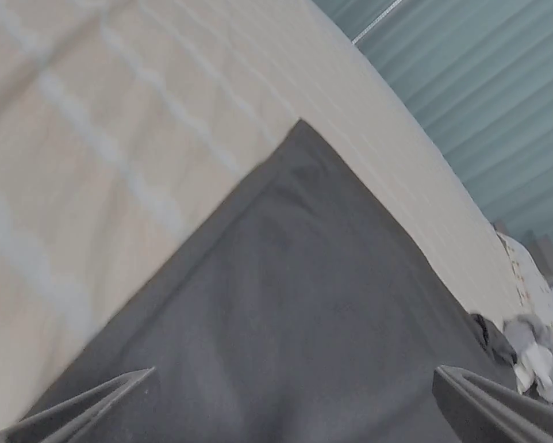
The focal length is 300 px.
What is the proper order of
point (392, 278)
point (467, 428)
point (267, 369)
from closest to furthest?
1. point (467, 428)
2. point (267, 369)
3. point (392, 278)

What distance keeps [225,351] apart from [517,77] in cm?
173.6

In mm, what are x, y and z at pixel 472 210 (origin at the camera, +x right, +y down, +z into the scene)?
(773, -48, 1039)

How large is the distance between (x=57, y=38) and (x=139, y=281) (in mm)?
180

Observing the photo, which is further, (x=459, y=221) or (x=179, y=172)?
(x=459, y=221)

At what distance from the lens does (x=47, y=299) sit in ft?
0.354

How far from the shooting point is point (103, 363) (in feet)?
0.356

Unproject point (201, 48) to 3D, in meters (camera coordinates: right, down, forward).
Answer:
(-0.079, -0.180, 0.283)

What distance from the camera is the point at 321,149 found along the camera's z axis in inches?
12.45

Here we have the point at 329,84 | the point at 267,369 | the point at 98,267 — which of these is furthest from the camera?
the point at 329,84

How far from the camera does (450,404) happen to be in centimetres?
6.8

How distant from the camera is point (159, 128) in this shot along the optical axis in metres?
0.197

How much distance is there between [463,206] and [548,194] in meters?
1.018

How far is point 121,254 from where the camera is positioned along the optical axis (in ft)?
0.463

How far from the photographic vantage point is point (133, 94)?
0.633ft

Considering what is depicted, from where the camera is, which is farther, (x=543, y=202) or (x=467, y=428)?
(x=543, y=202)

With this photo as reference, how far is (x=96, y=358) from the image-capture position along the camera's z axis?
108 mm

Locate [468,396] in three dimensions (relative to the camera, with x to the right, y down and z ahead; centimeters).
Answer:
(4.9, 4.5, 6.1)

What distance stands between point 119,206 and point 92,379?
88mm

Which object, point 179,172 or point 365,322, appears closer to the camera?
point 179,172

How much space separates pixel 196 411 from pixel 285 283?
10.0 centimetres

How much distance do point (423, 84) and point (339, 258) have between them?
1.492 metres

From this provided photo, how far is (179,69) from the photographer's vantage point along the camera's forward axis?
0.794 ft
